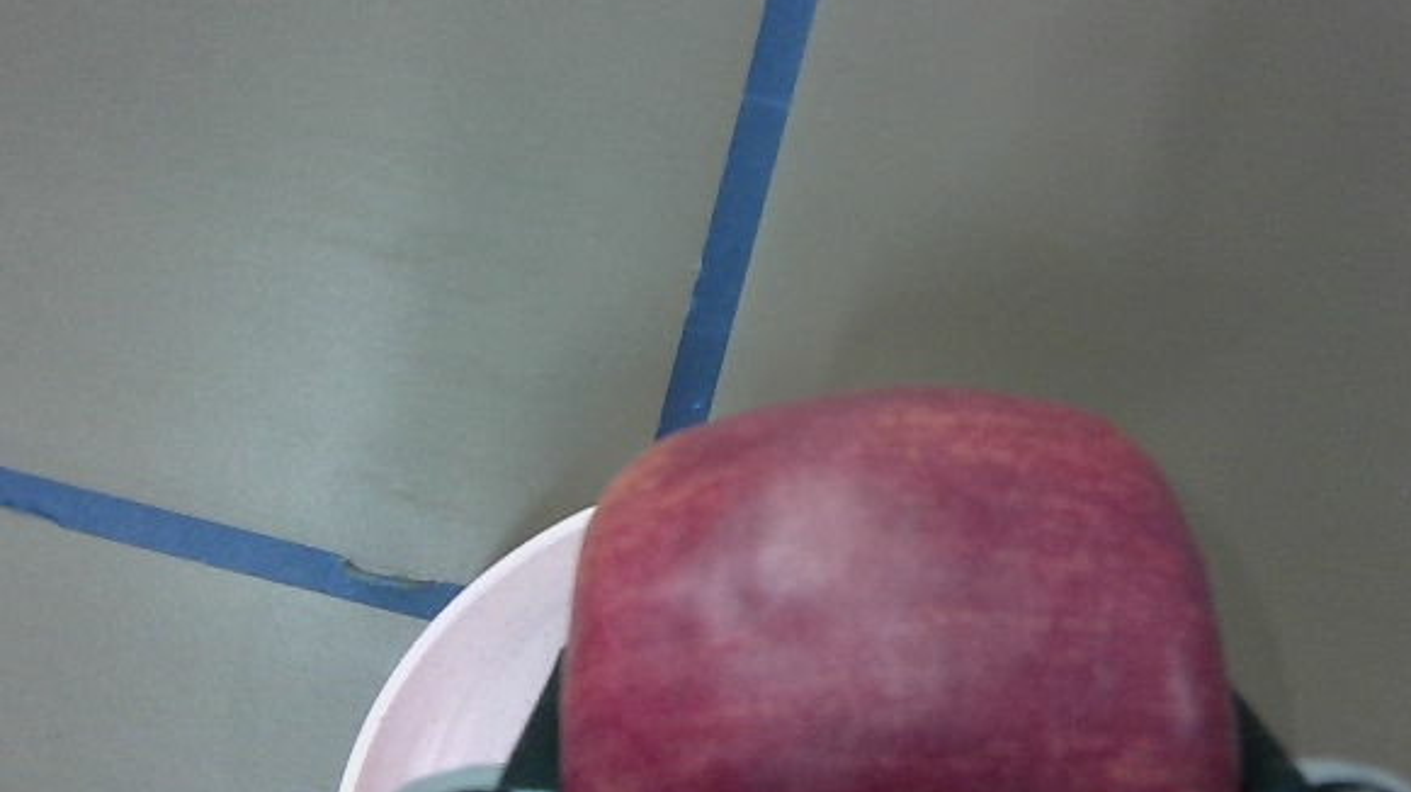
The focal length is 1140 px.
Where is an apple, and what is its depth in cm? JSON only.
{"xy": [899, 713], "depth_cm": 10.6}
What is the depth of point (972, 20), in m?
0.227
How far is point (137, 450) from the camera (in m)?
0.242
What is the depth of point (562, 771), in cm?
11.7
